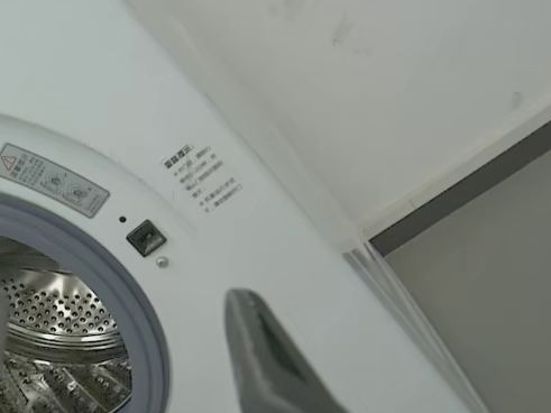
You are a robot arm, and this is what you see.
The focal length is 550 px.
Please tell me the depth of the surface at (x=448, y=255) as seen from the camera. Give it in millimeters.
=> 1005
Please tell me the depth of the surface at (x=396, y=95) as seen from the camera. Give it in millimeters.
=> 997
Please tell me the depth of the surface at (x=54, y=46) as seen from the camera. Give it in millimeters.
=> 326
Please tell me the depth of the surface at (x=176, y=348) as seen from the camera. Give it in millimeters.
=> 444
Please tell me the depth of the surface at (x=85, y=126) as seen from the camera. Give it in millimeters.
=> 346
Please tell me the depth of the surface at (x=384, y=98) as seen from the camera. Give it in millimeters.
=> 995
